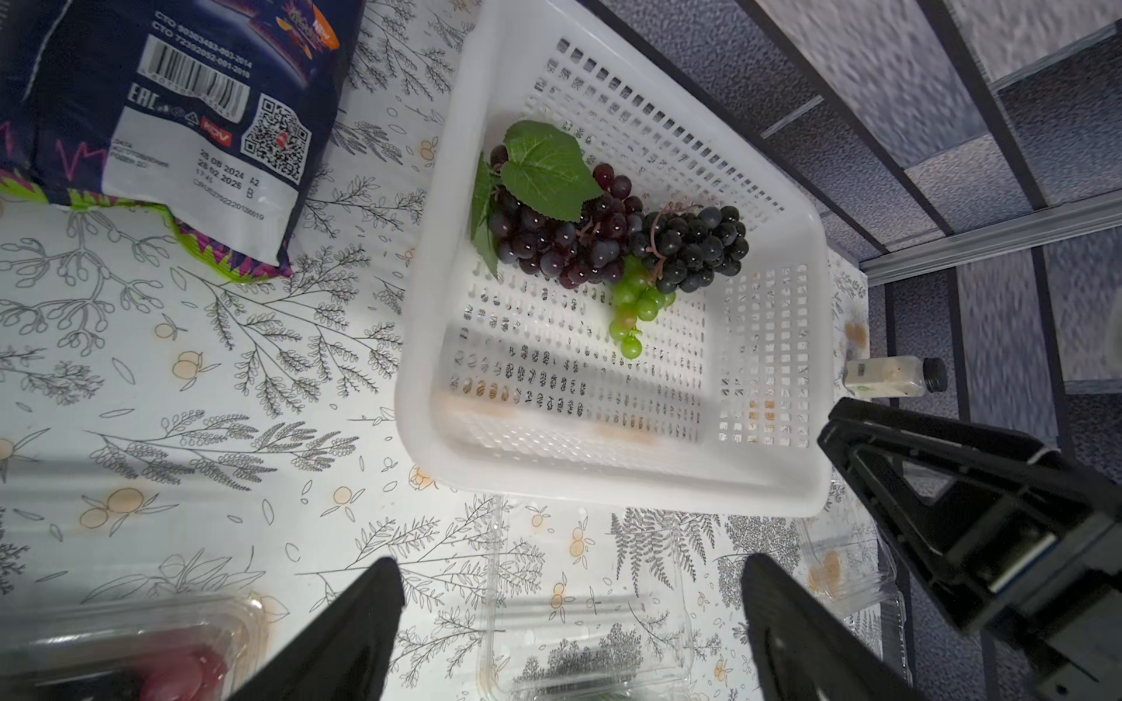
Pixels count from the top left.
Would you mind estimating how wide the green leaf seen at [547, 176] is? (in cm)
about 6.7 cm
